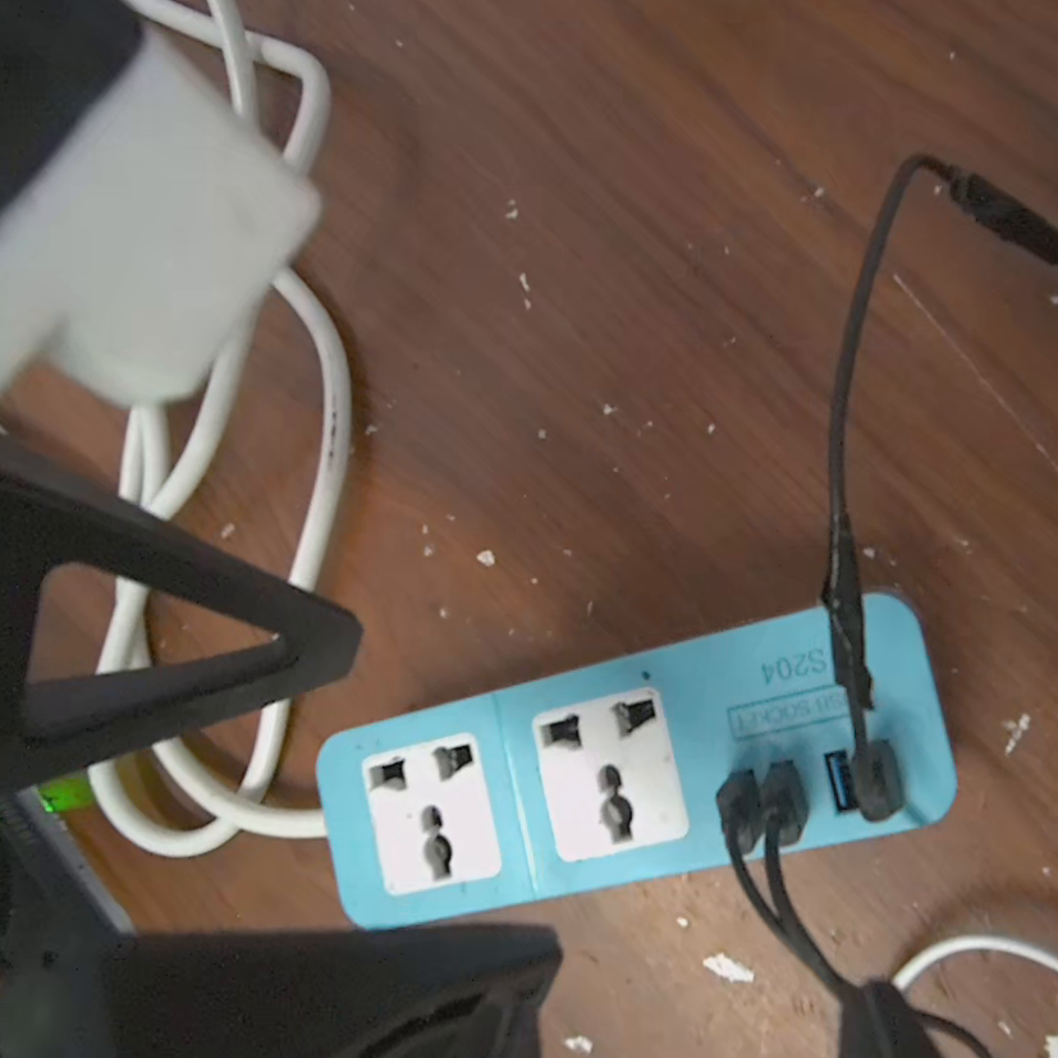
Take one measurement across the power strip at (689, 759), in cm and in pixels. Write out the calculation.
Physical span ≈ 15.3 cm
Edges: (331, 844), (936, 701)
Apparent span = sqrt((936 - 331)^2 + (844 - 701)^2) = 622 px
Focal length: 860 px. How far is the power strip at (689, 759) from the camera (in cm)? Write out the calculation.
Distance from the camera = focal length * physical span / apparent span = 860 * 15.3 / 622 = 21.2 cm
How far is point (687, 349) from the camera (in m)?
0.232
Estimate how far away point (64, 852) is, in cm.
29.4
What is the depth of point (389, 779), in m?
0.221
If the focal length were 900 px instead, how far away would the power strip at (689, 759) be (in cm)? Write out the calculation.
Distance from the camera = focal length * physical span / apparent span = 900 * 15.3 / 622 = 22.1 cm
